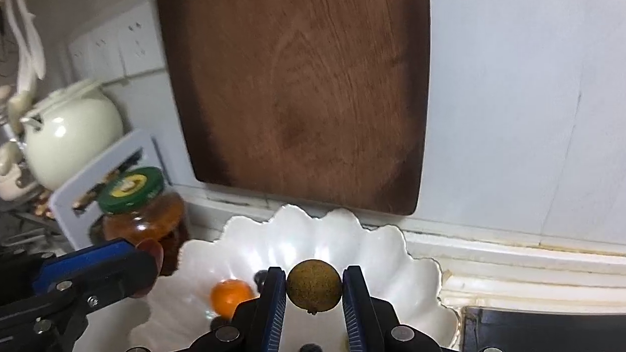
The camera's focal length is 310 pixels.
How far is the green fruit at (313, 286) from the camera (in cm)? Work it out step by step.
Actual span ≈ 2.1 cm
Edge pixels: (303, 309), (326, 262)
Span in pixels = √((326 - 303)² + (309 - 262)²) = 52 px
Depth = focal length · actual span / span in pixels = 310 · 2.1 / 52 = 12.5 cm
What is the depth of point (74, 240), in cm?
26.5
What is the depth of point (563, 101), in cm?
19.6
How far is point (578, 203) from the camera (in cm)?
23.7
